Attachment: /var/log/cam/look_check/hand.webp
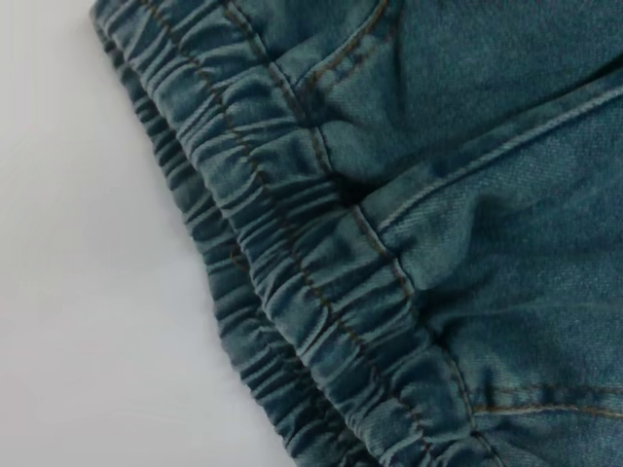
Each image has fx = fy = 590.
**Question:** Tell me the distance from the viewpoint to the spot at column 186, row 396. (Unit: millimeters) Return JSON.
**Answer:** {"value_mm": 222}

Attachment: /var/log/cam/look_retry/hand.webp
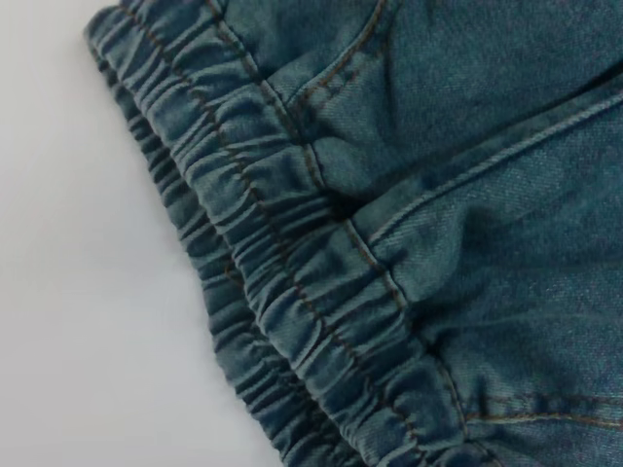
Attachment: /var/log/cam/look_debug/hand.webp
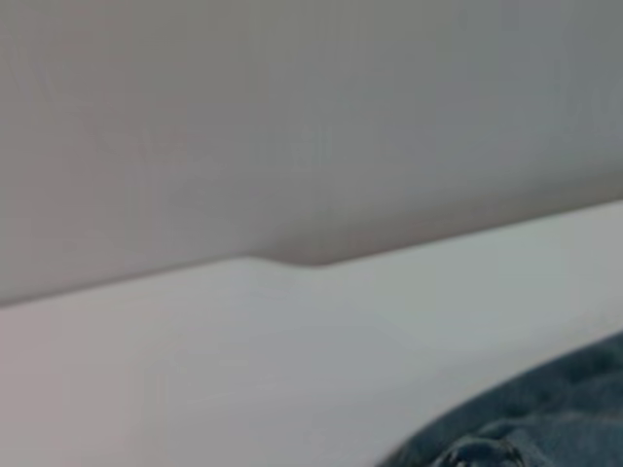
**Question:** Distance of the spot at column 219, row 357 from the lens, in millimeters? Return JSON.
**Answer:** {"value_mm": 341}

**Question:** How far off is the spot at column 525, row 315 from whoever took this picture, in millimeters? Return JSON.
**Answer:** {"value_mm": 357}

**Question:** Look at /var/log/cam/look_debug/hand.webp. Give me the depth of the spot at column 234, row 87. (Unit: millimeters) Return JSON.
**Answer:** {"value_mm": 311}

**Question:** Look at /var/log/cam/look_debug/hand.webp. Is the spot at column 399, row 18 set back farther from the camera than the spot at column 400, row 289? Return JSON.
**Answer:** {"value": false}

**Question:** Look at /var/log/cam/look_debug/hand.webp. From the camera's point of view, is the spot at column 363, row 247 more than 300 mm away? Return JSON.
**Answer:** {"value": true}

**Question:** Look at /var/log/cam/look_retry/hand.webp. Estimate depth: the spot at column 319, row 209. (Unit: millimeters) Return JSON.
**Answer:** {"value_mm": 211}

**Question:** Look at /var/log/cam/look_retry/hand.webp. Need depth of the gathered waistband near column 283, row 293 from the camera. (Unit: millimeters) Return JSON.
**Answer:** {"value_mm": 206}

